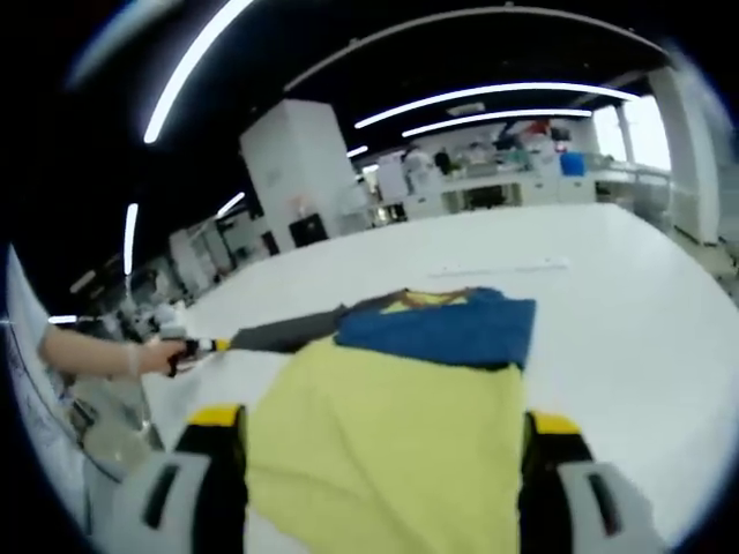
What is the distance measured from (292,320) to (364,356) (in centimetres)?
26.9

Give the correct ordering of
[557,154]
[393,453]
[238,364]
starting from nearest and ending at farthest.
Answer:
[393,453], [238,364], [557,154]

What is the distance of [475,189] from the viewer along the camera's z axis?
2958 mm

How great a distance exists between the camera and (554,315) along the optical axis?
28.5cm

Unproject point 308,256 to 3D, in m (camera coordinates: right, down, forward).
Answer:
(-0.349, -0.200, 1.130)

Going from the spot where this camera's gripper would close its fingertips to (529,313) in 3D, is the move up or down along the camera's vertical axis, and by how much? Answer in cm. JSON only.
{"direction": "up", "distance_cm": 3.3}

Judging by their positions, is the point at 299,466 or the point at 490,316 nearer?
the point at 299,466

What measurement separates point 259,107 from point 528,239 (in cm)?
349.1

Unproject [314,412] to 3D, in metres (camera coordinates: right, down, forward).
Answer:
(-0.082, 0.143, 0.270)

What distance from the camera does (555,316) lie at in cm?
28.2

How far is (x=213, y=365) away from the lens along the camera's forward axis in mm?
466

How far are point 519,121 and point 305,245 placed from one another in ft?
20.957

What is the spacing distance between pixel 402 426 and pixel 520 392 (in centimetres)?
12.5

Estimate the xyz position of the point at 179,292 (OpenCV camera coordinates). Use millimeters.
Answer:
(-4656, -126, 4181)

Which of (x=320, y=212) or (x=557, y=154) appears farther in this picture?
(x=320, y=212)

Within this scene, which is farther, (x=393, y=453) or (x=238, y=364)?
(x=238, y=364)

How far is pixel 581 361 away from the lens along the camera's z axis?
203mm

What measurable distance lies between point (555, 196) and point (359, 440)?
2470mm

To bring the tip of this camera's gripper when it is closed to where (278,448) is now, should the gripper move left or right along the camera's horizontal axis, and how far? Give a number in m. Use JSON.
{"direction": "left", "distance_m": 0.133}

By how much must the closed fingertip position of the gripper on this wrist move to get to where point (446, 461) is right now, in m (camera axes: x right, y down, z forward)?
(0.047, 0.089, 0.046)

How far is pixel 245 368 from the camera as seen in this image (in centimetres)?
41.3

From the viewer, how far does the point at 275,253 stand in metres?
3.371

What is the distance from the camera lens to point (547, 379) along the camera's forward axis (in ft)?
0.684

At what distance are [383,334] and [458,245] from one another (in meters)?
0.397

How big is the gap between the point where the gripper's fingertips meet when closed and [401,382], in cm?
15.8

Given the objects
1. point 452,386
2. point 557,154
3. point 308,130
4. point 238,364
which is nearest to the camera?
point 452,386

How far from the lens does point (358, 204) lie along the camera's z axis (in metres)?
2.651
